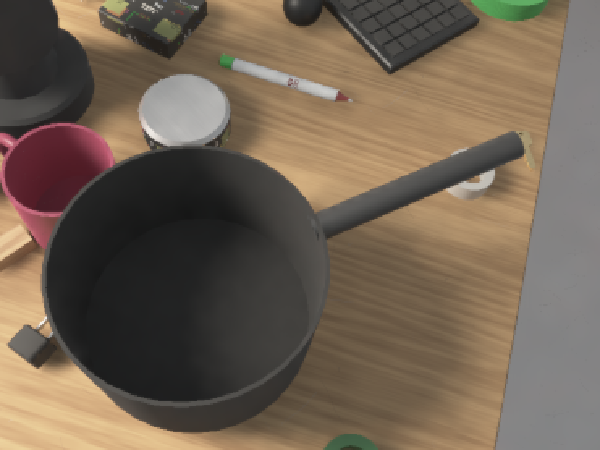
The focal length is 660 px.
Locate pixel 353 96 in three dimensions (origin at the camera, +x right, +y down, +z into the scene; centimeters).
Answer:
(5.6, -13.4, 69.0)

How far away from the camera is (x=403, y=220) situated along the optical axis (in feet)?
2.057

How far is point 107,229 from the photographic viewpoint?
0.547 m

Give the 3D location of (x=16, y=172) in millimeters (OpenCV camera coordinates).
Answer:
(-234, -43, 553)

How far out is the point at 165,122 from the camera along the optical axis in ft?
2.021

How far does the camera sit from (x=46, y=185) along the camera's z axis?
605mm

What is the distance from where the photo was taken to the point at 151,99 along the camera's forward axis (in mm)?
626

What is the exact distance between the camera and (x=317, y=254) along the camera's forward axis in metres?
0.506

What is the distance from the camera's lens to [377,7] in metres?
0.726

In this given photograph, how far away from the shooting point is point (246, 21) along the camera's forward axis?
725 millimetres

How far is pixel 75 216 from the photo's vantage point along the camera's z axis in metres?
0.492
